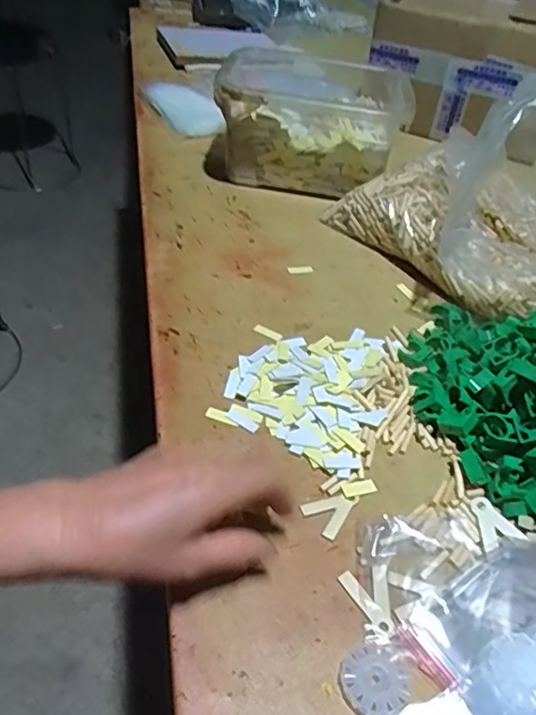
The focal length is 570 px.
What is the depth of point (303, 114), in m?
0.692
